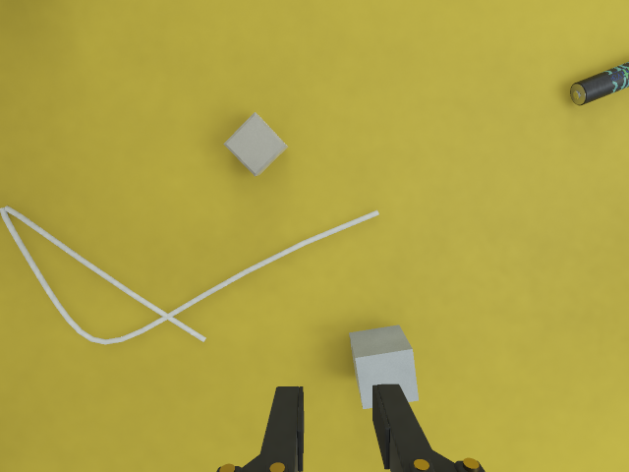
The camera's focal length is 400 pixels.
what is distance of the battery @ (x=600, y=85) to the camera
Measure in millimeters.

234 mm

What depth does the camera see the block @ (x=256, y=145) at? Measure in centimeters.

23 cm

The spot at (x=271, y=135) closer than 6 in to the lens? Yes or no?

no

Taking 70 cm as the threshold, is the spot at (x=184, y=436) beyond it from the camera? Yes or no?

no

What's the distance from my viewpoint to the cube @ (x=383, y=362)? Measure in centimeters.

24 cm

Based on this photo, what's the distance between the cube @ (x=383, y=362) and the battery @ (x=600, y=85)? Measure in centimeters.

21 cm

